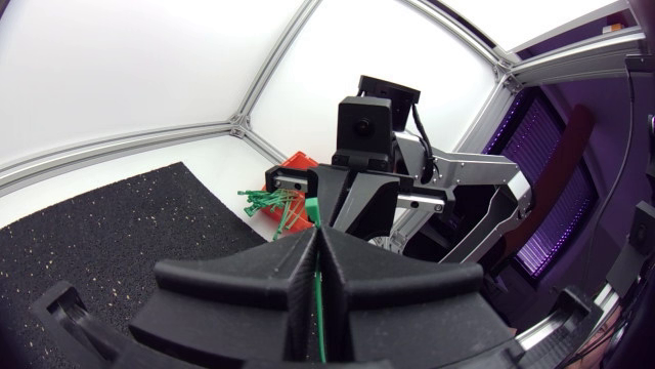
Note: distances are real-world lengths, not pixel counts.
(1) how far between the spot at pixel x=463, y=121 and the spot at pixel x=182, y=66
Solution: I'd say 848mm.
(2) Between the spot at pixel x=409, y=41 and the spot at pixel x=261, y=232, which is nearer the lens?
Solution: The spot at pixel x=261, y=232 is in front.
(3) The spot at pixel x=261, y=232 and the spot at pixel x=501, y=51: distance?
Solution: It's about 889mm.
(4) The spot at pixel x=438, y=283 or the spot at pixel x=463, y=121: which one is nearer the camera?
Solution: The spot at pixel x=438, y=283, by the look of it.
